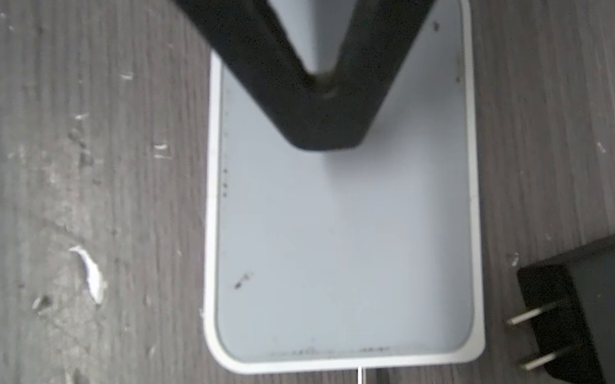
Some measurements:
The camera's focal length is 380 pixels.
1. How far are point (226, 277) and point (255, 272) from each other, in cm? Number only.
0.7
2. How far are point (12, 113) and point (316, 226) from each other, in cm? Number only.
9.0
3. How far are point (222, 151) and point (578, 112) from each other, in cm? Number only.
12.5
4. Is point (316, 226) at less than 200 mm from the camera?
Yep.
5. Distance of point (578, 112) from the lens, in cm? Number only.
13.2
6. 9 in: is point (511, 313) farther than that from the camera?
Nope.
